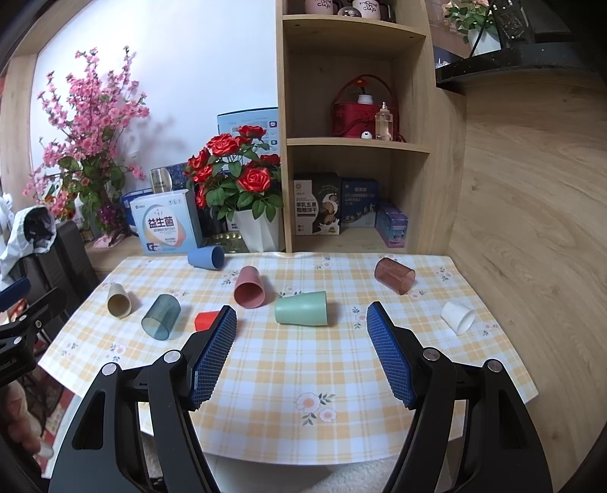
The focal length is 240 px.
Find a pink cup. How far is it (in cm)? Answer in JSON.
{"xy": [249, 293], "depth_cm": 54.6}
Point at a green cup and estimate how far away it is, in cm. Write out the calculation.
Location: (306, 308)
Edges: (274, 310), (326, 308)
Apparent size = sqrt((326 - 274)^2 + (310 - 308)^2) = 52 px
Actual size ≈ 10.3 cm
Distance from the camera = focal length * actual size / apparent size = 240 * 10.3 / 52 = 47.5 cm
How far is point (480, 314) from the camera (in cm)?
44.3
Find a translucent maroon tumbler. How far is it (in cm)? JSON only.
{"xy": [393, 274], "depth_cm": 54.3}
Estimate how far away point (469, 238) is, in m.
0.557
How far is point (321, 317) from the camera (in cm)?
43.8
